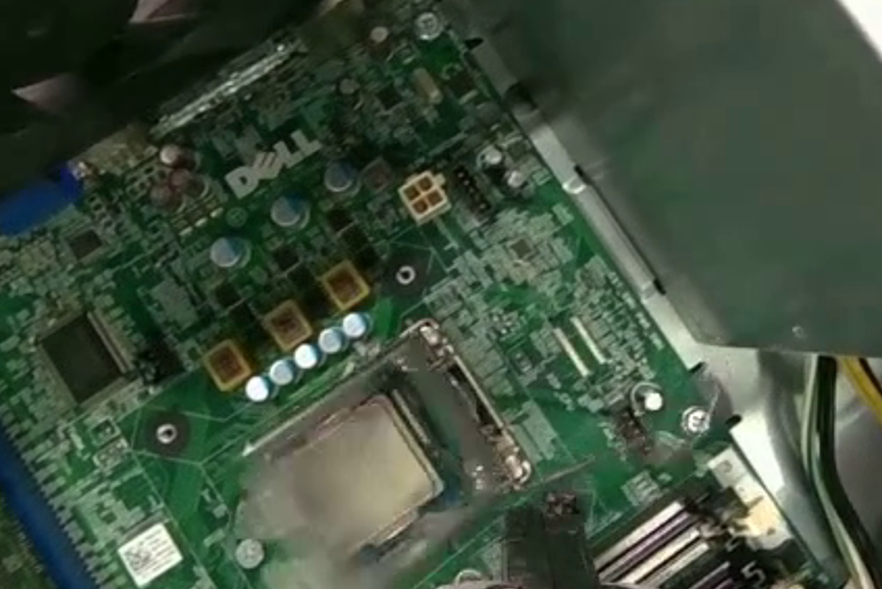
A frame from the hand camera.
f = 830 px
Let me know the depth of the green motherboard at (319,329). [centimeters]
22

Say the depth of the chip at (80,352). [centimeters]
22

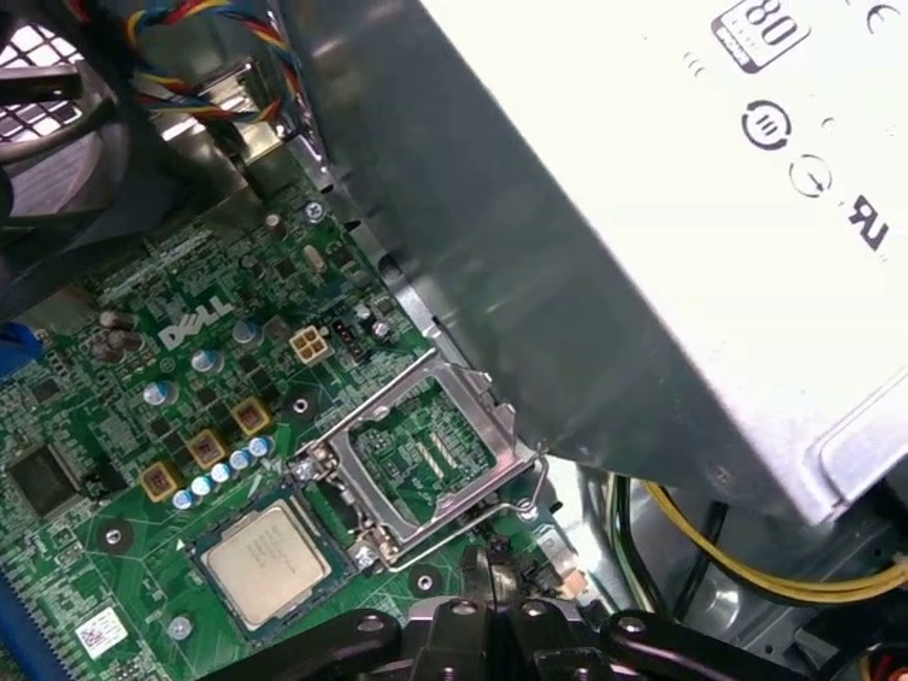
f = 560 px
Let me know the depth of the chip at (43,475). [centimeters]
19

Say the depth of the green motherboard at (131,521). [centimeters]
19

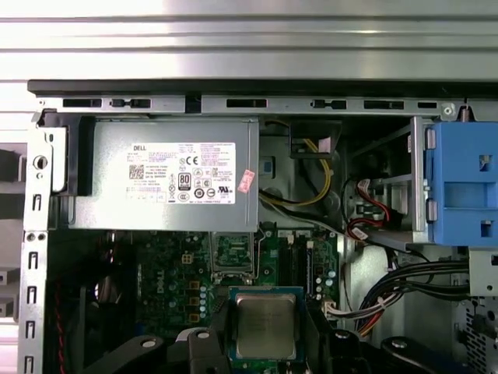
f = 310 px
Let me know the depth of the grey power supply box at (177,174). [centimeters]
21

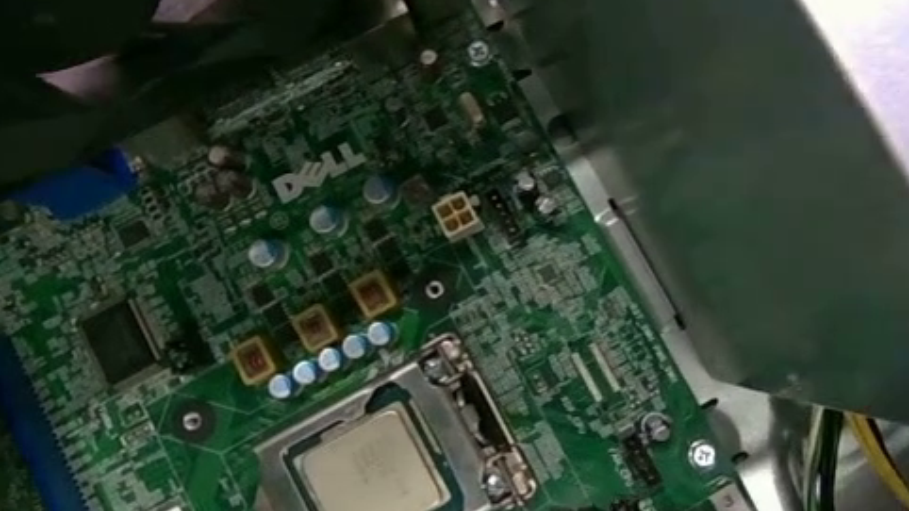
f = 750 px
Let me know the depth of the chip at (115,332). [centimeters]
21

